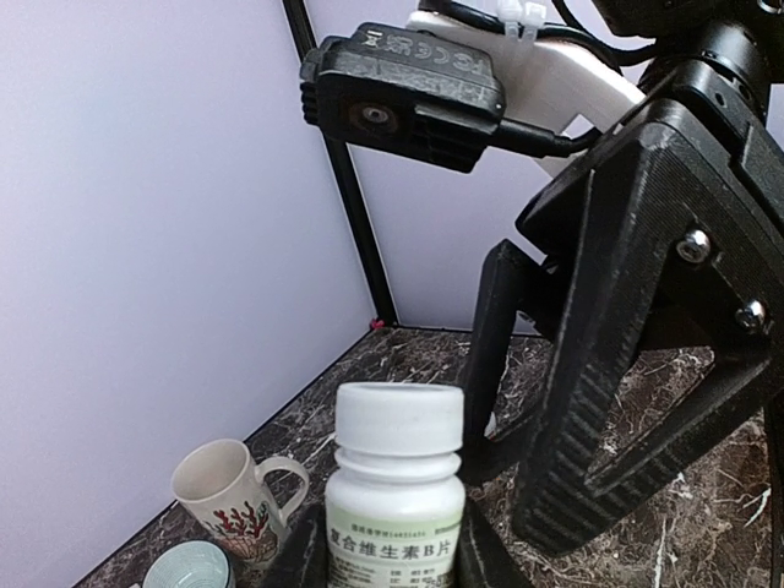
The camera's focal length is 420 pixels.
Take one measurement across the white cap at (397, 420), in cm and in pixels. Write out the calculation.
Real size ≈ 2.4 cm
Endpoints: (336, 420), (462, 420)
Apparent size = 462 − 336 = 126 px
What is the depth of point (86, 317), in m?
0.460
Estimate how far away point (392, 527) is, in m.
0.067
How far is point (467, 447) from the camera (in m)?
0.119
